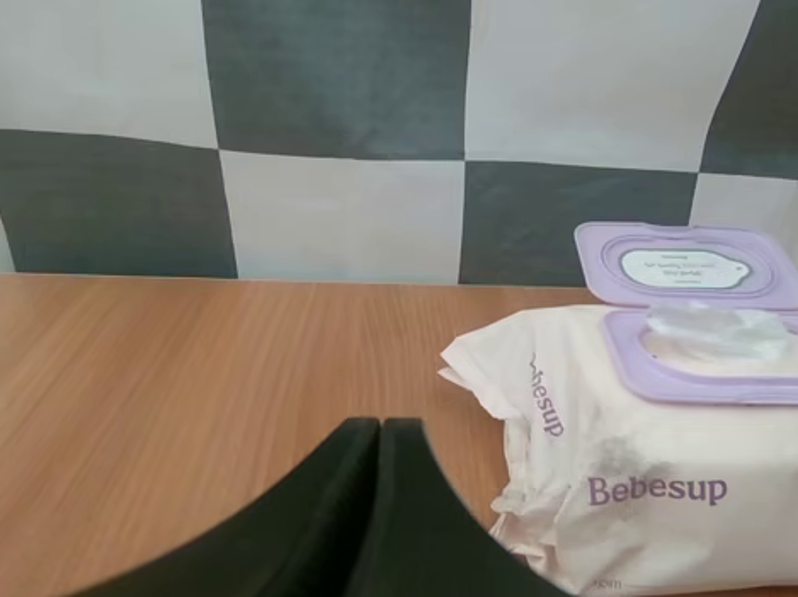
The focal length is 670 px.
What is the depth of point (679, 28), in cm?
37.0
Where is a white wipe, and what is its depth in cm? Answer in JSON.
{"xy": [633, 495], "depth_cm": 24.0}
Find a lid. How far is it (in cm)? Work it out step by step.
Pixel: (637, 266)
Endpoints: (581, 263), (794, 268)
Apparent size = sqrt((794 - 581)^2 + (268 - 263)^2) = 213 px
Actual size ≈ 11.2 cm
Distance = focal length * actual size / apparent size = 670 * 11.2 / 213 = 35.2 cm
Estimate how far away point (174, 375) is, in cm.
36.3
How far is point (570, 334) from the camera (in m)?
0.298
